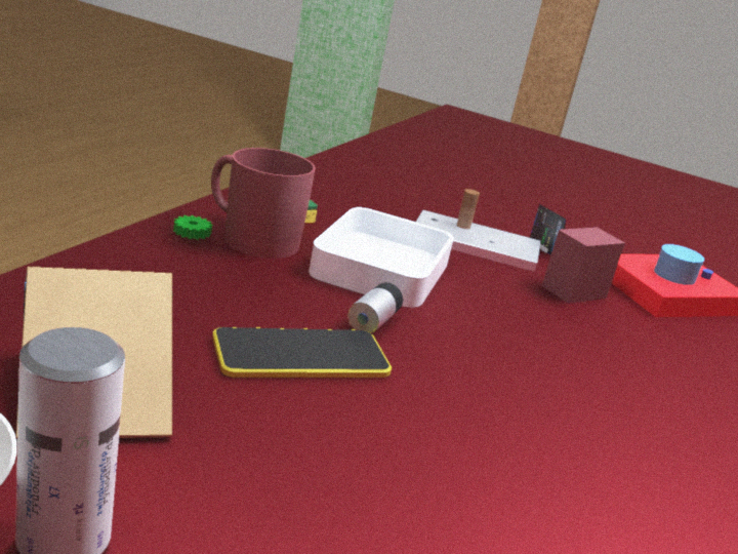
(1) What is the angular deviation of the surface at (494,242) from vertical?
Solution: 89 deg
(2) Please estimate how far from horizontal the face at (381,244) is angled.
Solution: 1 deg
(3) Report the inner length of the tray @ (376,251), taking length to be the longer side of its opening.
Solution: 0.151 m
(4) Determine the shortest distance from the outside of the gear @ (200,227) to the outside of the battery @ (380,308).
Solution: 0.212 m
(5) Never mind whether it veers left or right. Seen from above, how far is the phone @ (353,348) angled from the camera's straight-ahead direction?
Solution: 68 deg
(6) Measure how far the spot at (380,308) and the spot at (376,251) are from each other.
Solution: 0.197 m
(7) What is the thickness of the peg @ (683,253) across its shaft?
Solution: 0.051 m
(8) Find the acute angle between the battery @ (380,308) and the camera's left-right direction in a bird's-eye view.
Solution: 65 deg
